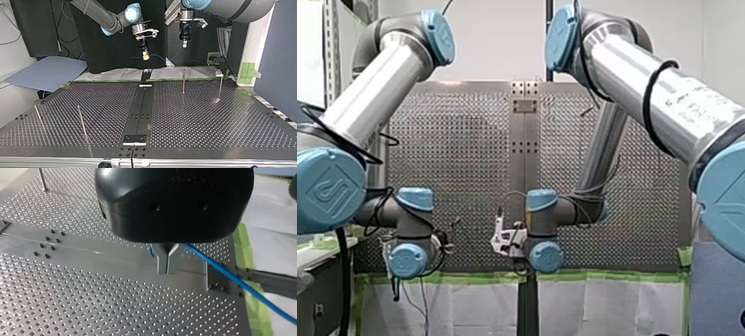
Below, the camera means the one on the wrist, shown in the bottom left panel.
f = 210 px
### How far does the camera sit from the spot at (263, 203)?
about 85.5 cm

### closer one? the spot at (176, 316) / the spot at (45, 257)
the spot at (176, 316)

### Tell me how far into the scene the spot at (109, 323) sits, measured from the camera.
about 44.8 cm

